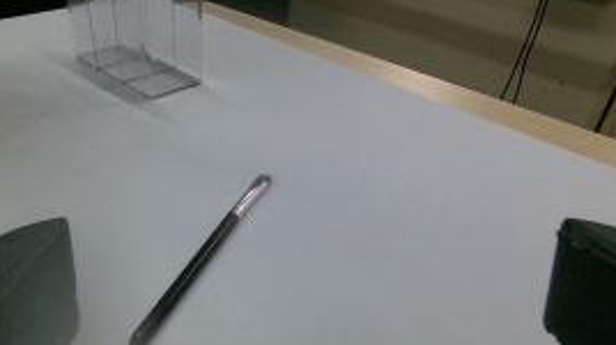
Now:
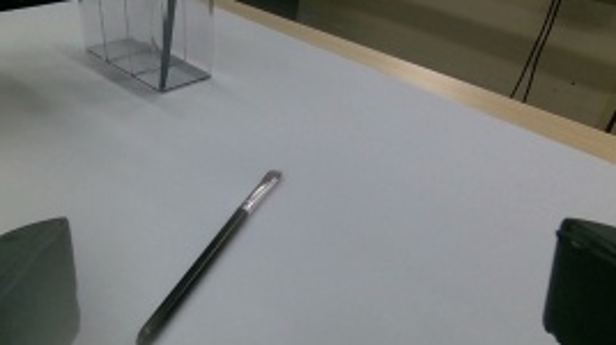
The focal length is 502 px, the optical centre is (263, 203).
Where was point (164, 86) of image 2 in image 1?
[154, 92]
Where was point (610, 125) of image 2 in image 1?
[598, 124]
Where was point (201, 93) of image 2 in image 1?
[191, 99]
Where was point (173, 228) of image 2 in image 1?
[164, 234]
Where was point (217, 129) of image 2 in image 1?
[207, 135]
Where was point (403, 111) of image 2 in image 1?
[392, 114]
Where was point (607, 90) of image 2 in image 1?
[596, 90]
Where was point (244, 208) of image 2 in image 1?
[235, 212]
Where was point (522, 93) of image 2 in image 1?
[512, 94]
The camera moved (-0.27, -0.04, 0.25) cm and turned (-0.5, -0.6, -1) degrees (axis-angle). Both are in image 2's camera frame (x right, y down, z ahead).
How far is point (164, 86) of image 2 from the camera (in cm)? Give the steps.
Match in image 1: (154, 92)
Lens distortion: small
With the camera's turn undone = (154, 92) rotated by (0.5, 0.6, 1) degrees = (161, 86)
Parallax in x = 161 - 164 = -3 px, too small to triangulate
Depth by eye ≈ 41.5 cm
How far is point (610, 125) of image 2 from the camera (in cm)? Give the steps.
Match in image 1: (598, 124)
Lens distortion: small
With the camera's turn undone = (598, 124) rotated by (0.5, 0.6, 1) degrees = (608, 125)
Parallax in x = 608 - 610 = -2 px, too small to triangulate
Depth by eye ≈ 132.6 cm
